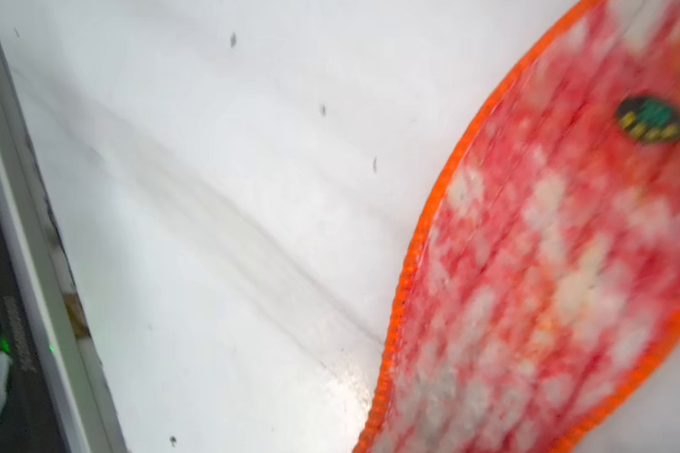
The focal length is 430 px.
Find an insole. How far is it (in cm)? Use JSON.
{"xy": [594, 200], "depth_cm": 11.1}
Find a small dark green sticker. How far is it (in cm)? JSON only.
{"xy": [649, 118], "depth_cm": 10.9}
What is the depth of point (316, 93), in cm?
15.1
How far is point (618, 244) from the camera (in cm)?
10.9
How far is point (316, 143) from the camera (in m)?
0.148
